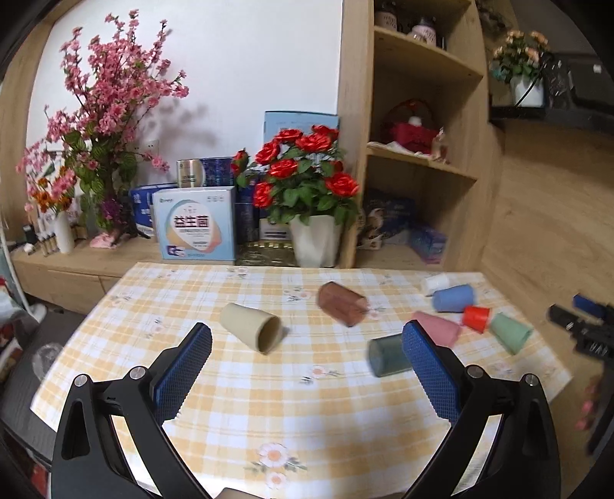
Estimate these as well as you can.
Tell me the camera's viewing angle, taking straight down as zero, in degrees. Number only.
66
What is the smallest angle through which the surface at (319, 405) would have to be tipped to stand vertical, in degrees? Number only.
90
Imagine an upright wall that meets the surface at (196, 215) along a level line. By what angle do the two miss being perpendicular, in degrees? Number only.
89
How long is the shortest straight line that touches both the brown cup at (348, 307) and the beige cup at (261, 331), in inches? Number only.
4.3
